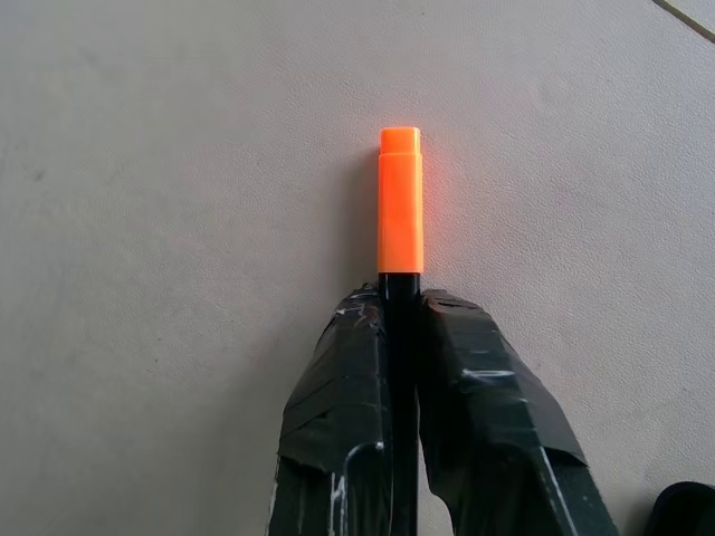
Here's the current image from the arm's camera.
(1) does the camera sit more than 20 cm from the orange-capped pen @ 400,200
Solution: Nope
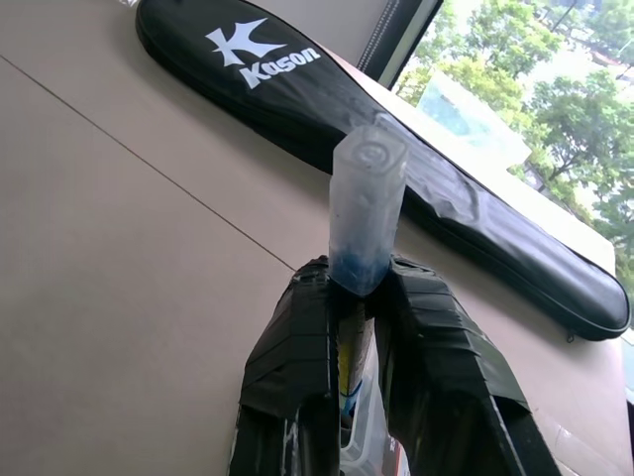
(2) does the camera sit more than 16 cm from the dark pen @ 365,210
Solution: Nope
